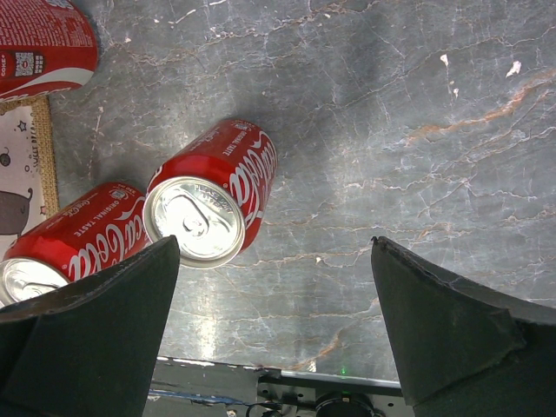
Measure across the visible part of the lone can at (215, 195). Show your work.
Real size: about 6.2 cm
Endpoints: (181, 151), (251, 242)
Size in the image = sqrt((251 - 181)^2 + (242 - 151)^2) = 115 px
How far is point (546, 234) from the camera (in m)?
0.280
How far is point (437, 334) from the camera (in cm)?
8.7
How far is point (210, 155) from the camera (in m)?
0.176
